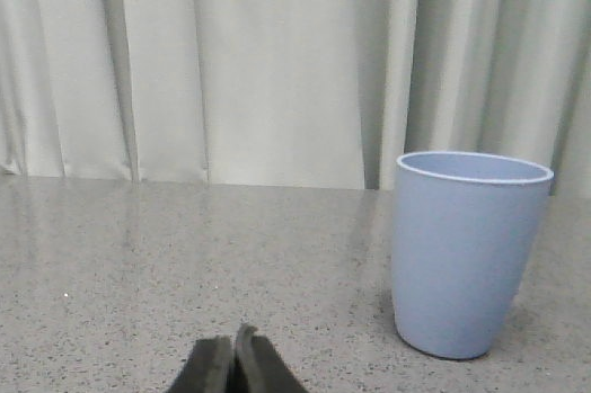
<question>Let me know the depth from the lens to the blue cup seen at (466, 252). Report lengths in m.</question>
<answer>0.28 metres</answer>
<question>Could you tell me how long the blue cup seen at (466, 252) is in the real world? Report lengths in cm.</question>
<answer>12 centimetres</answer>
